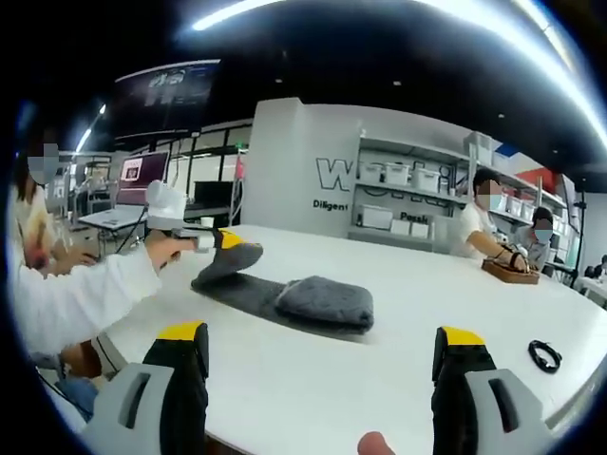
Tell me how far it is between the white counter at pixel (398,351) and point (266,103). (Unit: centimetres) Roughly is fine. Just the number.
353
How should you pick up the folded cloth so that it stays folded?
Grip all its layers together gently.
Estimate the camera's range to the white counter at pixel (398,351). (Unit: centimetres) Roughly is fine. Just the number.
25
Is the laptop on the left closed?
No, it's open.
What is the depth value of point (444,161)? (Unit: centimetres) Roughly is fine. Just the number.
227
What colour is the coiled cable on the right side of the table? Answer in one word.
Black
